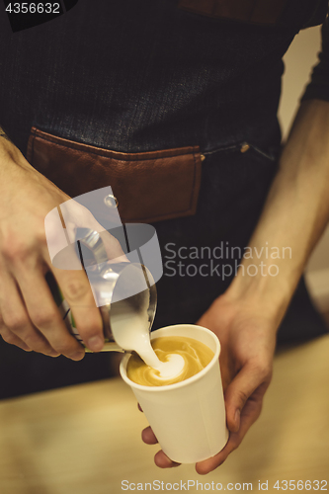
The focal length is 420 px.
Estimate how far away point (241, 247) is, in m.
0.591
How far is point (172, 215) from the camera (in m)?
0.505
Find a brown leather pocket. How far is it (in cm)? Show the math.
Pixel: (123, 175)
Edges: (27, 155), (197, 193)
Span in the image = √((197 − 27)² + (193 − 155)²) = 174 px
Real span ≈ 18.9 cm
Distance from the camera = focal length × real span ÷ span in the image = 420 × 18.9 ÷ 174 = 45.6 cm
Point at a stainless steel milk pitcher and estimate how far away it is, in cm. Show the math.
Pixel: (112, 292)
Edges: (79, 228), (132, 349)
Span in the image = √((132 − 79)² + (349 − 228)²) = 132 px
Real span ≈ 9.7 cm
Distance from the camera = focal length × real span ÷ span in the image = 420 × 9.7 ÷ 132 = 30.9 cm
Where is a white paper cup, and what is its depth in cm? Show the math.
Pixel: (186, 404)
Edges: (180, 324), (191, 462)
Span in the image = √((191 − 180)² + (462 − 324)²) = 138 px
Real span ≈ 11.3 cm
Distance from the camera = focal length × real span ÷ span in the image = 420 × 11.3 ÷ 138 = 34.4 cm
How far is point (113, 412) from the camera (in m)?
0.462
